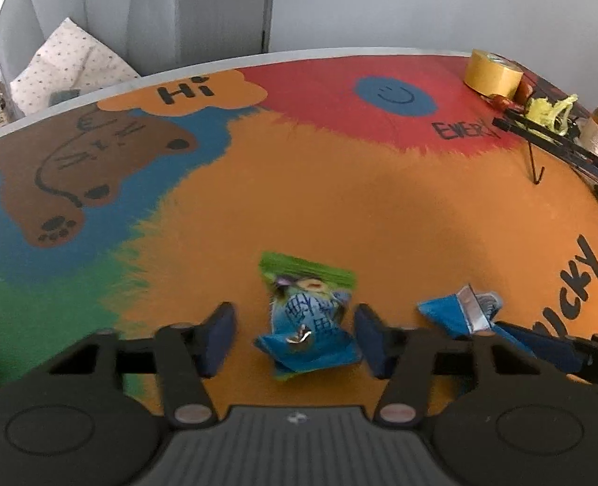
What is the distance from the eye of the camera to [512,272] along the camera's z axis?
0.21 metres

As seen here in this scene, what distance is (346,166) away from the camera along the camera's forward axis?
25.8 centimetres

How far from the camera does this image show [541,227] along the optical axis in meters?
0.24

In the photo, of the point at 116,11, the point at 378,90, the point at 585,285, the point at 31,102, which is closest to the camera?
the point at 585,285

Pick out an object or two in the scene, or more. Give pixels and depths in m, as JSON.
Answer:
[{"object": "grey chair", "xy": [87, 8], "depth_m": 0.601}, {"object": "blue packet", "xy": [463, 311], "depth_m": 0.162}, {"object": "green-topped packet", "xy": [306, 318], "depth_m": 0.144}, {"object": "counter", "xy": [393, 205], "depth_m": 0.236}, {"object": "dotted cushion", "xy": [68, 64], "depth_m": 0.605}]

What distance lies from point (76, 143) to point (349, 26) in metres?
1.25

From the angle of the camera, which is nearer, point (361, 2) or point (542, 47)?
point (542, 47)

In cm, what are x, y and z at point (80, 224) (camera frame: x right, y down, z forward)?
(-14.1, -1.1, 19.5)

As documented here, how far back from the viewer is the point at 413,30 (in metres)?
0.91

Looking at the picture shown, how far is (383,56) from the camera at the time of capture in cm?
43.4

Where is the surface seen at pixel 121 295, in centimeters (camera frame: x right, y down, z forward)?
(-9.4, 2.9, 16.9)

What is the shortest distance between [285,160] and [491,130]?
9.73 inches

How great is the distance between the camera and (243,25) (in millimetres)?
1622

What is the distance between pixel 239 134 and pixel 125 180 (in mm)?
98

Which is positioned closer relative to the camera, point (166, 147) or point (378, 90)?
point (166, 147)

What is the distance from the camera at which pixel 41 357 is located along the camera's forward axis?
0.14 metres

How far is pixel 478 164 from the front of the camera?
287 mm

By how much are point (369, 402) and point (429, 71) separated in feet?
1.45
